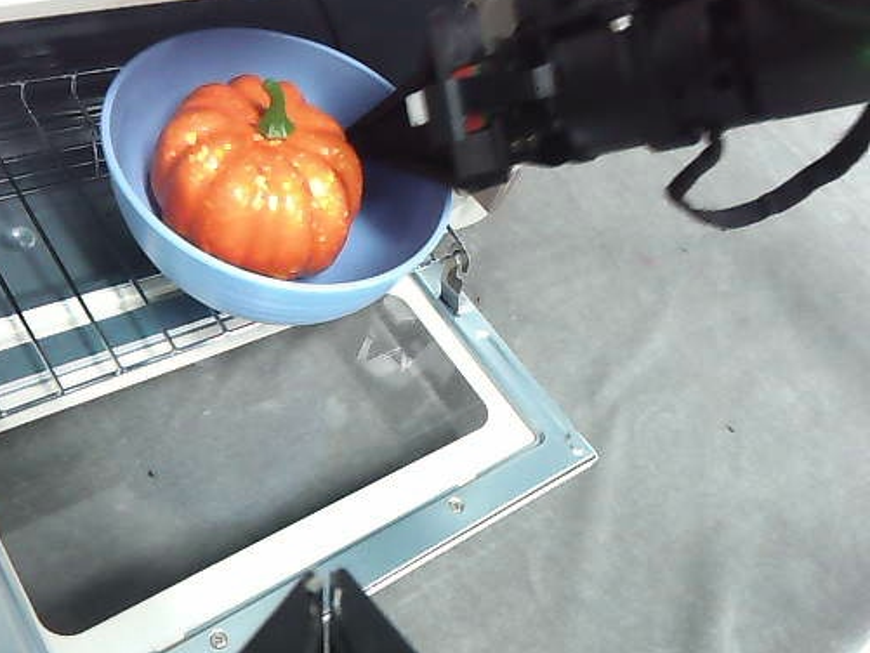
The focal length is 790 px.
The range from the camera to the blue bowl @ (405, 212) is 344 mm.
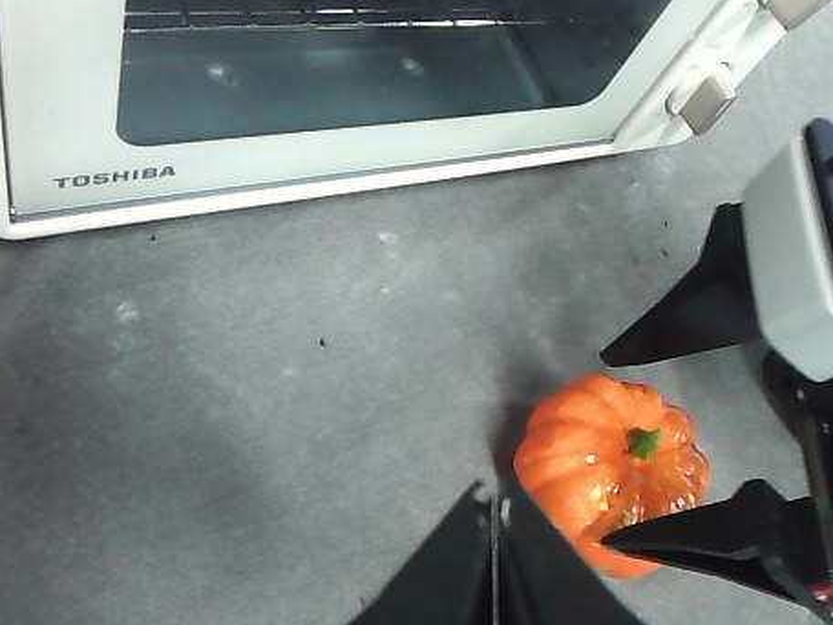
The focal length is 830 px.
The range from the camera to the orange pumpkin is 334 mm.
